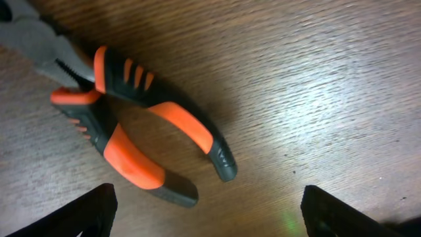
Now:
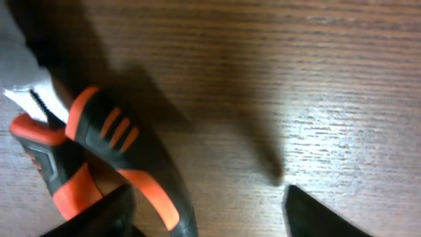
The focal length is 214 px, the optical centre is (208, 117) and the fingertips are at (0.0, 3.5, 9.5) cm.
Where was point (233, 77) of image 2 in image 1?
out of view
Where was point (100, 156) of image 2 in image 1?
[131, 99]
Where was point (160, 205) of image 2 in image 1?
[193, 130]
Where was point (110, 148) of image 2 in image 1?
[135, 90]
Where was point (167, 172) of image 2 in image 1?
[189, 102]
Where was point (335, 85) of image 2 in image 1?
out of view
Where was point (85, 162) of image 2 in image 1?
[118, 124]
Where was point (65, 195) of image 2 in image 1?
[113, 150]
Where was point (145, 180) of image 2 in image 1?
[172, 109]
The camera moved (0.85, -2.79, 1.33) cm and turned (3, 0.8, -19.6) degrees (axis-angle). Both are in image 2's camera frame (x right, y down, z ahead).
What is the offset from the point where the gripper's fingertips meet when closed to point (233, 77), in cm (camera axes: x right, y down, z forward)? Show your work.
Same point in image 1: out of view, so can't triangulate
Depth ≈ 8.2 cm
Right of the camera = (x − centre x) × depth ÷ focal length = (233 − 208) × 8.2 ÷ 214 = 1.0 cm
Down from the camera = (y − centre y) × depth ÷ focal length = (77 − 117) × 8.2 ÷ 214 = -1.5 cm
Offset = (right, down, depth) − fingertips = (1.0, -1.5, 8.2) − (0.0, 3.5, 9.5) = (1.0, -5.0, -1.3) cm
Between the fingers? no
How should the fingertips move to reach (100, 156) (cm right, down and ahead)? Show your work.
Same point in image 1: (131, 99)
Lens distortion: small
Without the rotation = (131, 99) rotated by (-3, -0.8, 19.6) degrees = (137, 85)
Parallax in y = 85 − 156 = -71 px
Pixels from centre = 85 − 117 = -32 px
Depth = (focal length × move down − pixels from centre × move ahead) ÷ parallax = (214 × (-2.79) − (-32) × 1.33) ÷ (-71) = (-597.06 − (-42.56)) ÷ (-71) = -554.5 ÷ (-71) = 7.8 cm
Right of the camera = (x − centre x) × depth ÷ focal length = (100 − 208) × 7.8 ÷ 214 = -3.9 cm
Down from the camera = (y − centre y) × depth ÷ focal length = (156 − 117) × 7.8 ÷ 214 = 1.4 cm
Offset = (right, down, depth) − fingertips = (-3.9, 1.4, 7.8) − (0.0, 3.5, 9.5) = (-3.9, -2.1, -1.7) cm
Between the fingers? no
